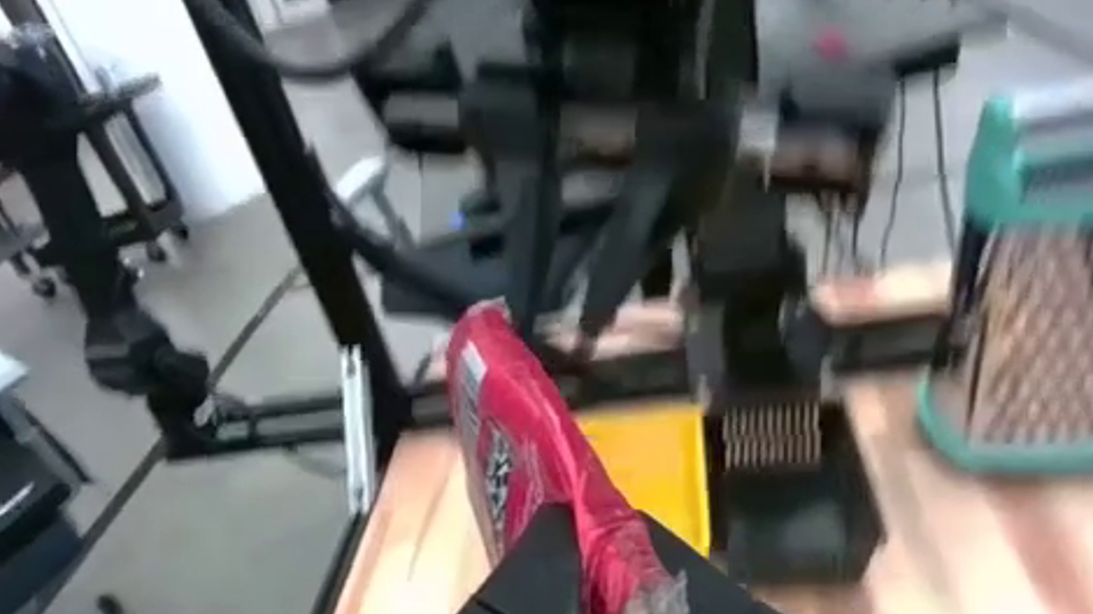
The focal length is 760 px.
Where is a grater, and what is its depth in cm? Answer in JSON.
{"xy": [1089, 163], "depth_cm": 45.3}
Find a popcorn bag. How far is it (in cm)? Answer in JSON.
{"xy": [531, 461], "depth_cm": 12.0}
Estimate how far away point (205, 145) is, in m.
3.929
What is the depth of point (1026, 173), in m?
0.457
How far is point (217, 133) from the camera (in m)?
3.920
